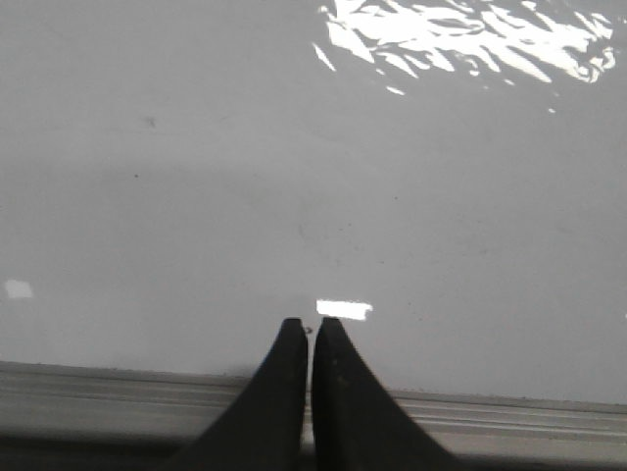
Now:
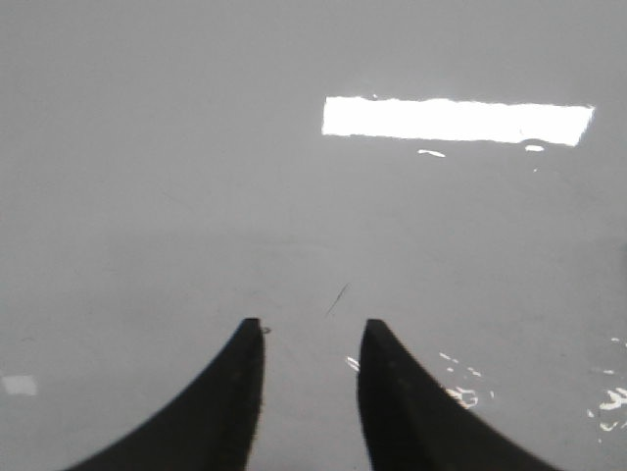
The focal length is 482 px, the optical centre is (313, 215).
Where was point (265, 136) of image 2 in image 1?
out of view
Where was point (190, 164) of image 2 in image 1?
out of view
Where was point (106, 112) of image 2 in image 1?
out of view
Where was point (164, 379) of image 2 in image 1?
[155, 82]
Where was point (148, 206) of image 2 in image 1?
out of view
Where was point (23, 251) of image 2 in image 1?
out of view
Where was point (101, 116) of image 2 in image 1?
out of view
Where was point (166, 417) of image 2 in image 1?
on the gripper
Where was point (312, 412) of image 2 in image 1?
[341, 135]
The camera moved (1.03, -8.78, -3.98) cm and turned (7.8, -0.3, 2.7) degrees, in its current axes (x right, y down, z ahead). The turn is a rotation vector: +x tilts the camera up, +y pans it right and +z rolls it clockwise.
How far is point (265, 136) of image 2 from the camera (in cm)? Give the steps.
Match in image 1: out of view, so can't triangulate
Depth ~ 22.4 cm
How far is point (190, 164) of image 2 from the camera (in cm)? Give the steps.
Match in image 1: out of view, so can't triangulate
Depth ~ 22.0 cm
